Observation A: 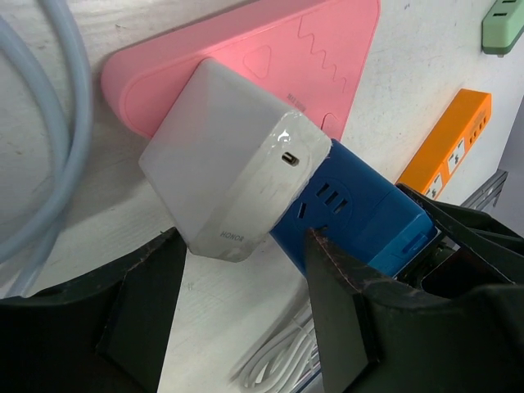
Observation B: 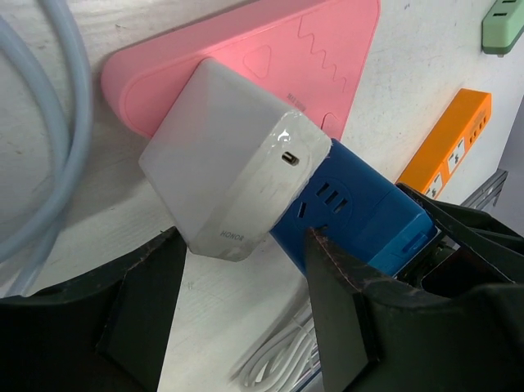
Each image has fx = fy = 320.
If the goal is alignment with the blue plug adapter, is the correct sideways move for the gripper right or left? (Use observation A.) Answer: Right
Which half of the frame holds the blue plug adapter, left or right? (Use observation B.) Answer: Right
